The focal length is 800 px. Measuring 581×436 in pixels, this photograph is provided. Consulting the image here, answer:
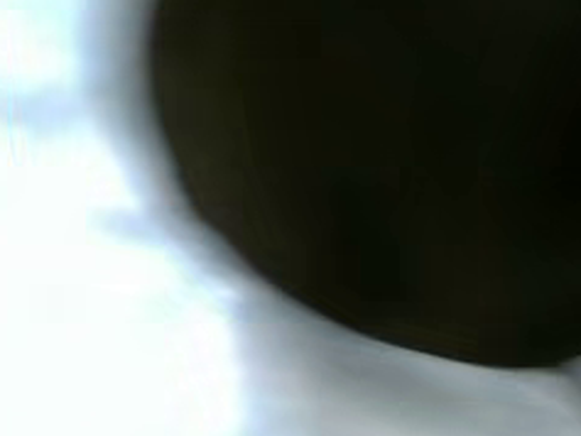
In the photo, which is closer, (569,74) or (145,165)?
(569,74)

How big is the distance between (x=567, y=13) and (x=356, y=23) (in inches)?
1.20

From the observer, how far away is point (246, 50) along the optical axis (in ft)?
0.46

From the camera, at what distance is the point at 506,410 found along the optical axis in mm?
155

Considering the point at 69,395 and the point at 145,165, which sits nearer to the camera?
the point at 145,165

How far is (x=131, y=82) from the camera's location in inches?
5.81

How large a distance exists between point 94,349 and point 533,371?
8.9cm

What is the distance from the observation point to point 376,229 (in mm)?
144

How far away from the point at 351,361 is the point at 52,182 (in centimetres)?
7.0

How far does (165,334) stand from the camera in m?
0.17

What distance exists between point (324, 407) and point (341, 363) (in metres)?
0.01

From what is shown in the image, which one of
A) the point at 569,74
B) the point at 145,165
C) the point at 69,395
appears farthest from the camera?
the point at 69,395

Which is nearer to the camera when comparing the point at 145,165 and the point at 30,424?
the point at 145,165

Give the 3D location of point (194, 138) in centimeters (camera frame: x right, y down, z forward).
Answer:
(-1.8, -1.4, 14.6)

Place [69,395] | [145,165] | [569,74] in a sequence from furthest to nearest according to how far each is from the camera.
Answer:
[69,395] → [145,165] → [569,74]

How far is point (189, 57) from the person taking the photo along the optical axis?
141 millimetres

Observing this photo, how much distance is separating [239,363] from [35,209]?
5.3cm

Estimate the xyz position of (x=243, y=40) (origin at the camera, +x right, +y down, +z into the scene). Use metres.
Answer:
(-0.009, -0.030, 0.138)

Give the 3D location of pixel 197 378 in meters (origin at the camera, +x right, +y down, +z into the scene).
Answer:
(-0.020, 0.034, 0.167)

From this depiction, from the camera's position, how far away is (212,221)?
0.497 ft

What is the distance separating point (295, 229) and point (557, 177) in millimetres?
44

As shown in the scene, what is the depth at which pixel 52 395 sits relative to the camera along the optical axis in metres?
0.18

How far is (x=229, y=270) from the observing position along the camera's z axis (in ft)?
0.52
